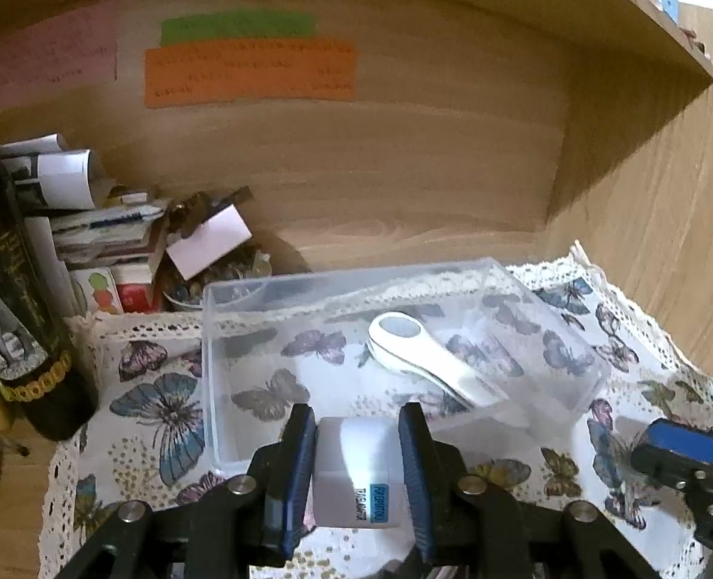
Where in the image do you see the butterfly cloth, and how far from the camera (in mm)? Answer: (158, 414), 230 millimetres
